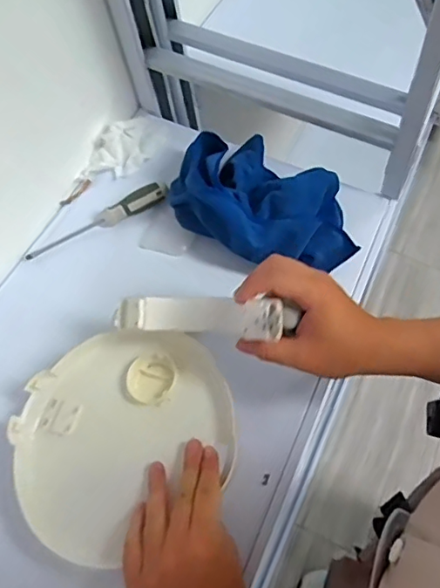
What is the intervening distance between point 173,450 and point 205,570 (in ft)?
0.370

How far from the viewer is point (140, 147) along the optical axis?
75.8cm

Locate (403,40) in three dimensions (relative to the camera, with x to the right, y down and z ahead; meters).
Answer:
(0.211, -0.292, 0.560)

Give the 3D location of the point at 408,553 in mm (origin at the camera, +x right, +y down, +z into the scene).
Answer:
(125, 166, 374)

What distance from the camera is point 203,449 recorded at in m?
0.539

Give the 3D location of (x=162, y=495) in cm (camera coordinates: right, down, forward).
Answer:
(-4.6, 17.1, 52.7)

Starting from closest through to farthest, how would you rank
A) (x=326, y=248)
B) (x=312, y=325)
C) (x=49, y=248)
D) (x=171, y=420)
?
(x=312, y=325) → (x=171, y=420) → (x=326, y=248) → (x=49, y=248)

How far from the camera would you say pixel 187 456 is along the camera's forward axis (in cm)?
54.0

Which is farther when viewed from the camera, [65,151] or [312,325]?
[65,151]

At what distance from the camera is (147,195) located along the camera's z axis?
704 mm

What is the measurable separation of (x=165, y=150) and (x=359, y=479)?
4.003 feet

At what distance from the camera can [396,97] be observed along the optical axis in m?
0.638

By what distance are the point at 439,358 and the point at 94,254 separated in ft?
1.439

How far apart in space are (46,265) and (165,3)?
0.375 metres

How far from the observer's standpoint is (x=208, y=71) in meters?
0.692

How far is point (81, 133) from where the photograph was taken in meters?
0.729

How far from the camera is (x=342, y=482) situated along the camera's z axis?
1529mm

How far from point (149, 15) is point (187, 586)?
0.628 metres

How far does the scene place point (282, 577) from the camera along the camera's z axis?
1.442 meters

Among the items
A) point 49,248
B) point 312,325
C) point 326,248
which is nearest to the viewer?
point 312,325

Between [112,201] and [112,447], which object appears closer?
[112,447]

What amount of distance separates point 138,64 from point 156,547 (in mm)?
568

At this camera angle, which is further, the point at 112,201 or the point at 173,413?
the point at 112,201
